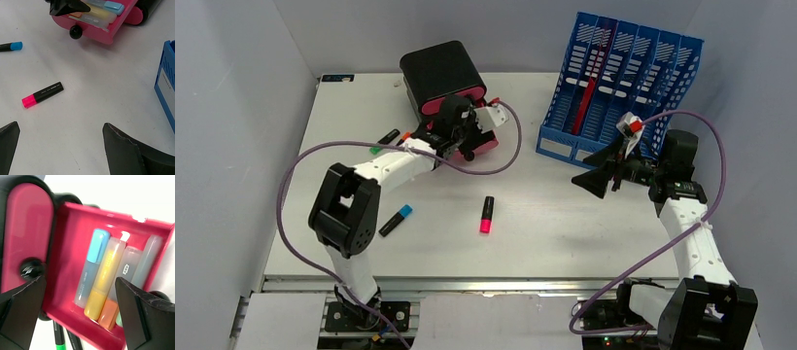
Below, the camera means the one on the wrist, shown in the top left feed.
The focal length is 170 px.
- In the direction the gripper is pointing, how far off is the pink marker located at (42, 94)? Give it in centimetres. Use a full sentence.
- The forward offset of the pink marker located at (42, 94) from the gripper's fingertips along the gripper's pointing direction is 20.3 centimeters.
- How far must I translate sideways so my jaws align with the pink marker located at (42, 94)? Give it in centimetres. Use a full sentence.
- Lining my fingers up with the pink marker located at (42, 94) takes a sideways move of 5.5 centimeters left.
